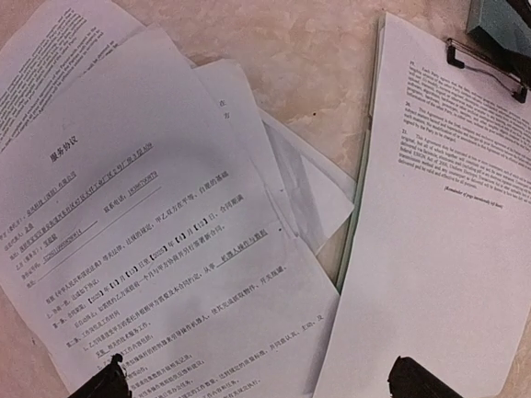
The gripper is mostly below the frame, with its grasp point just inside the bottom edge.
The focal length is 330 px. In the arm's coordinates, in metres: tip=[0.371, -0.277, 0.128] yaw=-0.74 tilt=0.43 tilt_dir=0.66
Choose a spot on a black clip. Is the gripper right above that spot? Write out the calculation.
Black clip: pixel (486, 69)
Where the gripper would land: (243, 294)
Gap right in the picture ≈ 0.217 m
Gap up in the picture ≈ 0.178 m
Picture right, in the arm's axes = (cos(yaw), sin(yaw)) = (cos(-0.74), sin(-0.74)) = (0.738, -0.674)
Picture up, in the arm's axes = (-sin(yaw), cos(yaw)) = (0.674, 0.738)
Move = gap right × picture right + gap up × picture up = 0.217 × (0.738, -0.674) + 0.178 × (0.674, 0.738) = (0.280, -0.015) m
New position = tip + move = (0.371, -0.277) + (0.280, -0.015) = (0.651, -0.292) m
Length of the move = √(0.280² + (-0.015)²) = 0.280 m
Lined up (within 0.02 m)? 0.280 ≥ 0.02, so no
